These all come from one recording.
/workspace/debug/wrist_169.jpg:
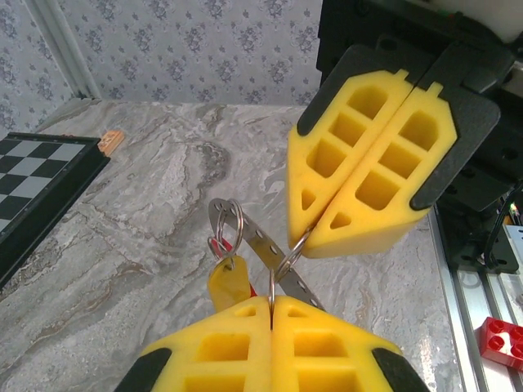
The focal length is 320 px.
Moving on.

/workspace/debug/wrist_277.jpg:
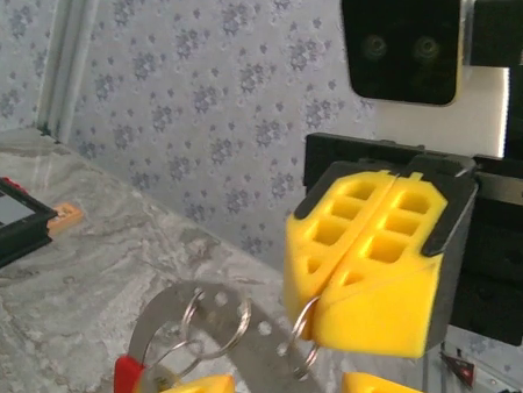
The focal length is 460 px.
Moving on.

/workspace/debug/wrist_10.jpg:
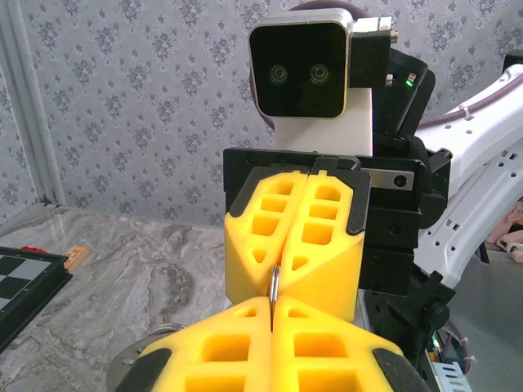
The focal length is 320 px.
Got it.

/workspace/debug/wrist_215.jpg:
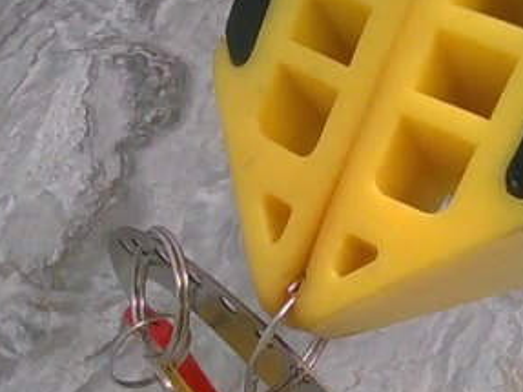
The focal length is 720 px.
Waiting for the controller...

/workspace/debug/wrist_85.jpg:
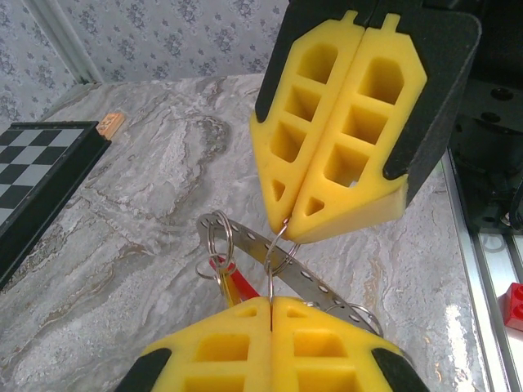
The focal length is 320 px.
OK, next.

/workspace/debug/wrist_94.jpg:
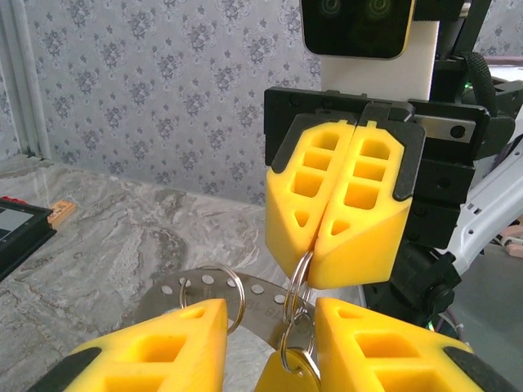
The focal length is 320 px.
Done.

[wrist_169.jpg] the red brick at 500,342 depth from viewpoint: 280 mm.
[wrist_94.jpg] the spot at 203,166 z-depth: 739 mm.
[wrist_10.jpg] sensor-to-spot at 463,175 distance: 303 mm.
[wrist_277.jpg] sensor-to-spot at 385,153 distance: 180 mm.
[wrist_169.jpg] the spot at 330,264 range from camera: 370 mm.
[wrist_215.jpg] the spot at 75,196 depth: 439 mm.
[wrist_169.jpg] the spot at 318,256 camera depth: 110 mm.
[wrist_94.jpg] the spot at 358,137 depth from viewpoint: 122 mm.
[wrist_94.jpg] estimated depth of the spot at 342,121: 133 mm.
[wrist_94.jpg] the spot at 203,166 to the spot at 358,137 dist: 644 mm.
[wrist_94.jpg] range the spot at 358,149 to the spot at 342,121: 20 mm.
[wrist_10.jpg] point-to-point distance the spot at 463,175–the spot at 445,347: 325 mm.
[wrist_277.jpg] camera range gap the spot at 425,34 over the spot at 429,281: 28 mm.
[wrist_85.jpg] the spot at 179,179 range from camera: 445 mm.
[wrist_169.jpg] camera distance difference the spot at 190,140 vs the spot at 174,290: 208 mm.
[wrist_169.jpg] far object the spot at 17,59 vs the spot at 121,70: The spot at 121,70.
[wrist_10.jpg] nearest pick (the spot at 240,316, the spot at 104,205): The spot at 240,316.
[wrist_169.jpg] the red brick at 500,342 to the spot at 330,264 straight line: 168 mm.
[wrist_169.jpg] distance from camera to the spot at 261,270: 370 mm.
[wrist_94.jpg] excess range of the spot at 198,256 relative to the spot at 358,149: 404 mm.
